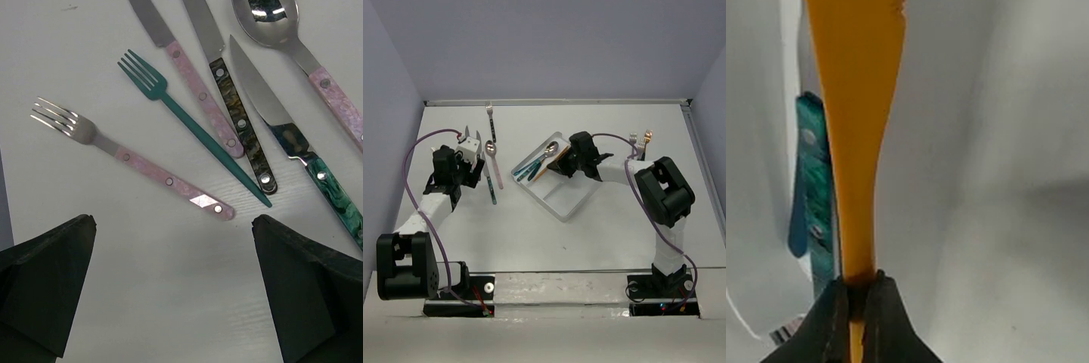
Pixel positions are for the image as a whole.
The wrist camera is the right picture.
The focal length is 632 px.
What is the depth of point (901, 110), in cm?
13.1
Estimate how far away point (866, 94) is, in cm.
10.1
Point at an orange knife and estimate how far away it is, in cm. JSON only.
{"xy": [852, 13], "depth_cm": 9.0}
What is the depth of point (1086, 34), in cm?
11.2
